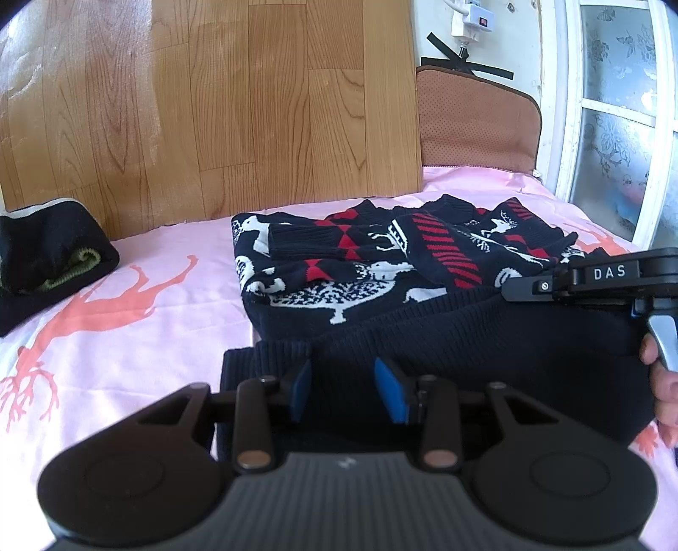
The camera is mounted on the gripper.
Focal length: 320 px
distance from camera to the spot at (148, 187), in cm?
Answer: 39.3
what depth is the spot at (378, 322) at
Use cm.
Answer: 16.9
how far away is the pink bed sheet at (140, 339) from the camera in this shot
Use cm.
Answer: 19.1
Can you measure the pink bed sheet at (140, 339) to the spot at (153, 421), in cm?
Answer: 15.7
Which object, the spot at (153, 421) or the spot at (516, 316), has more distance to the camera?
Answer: spot at (516, 316)
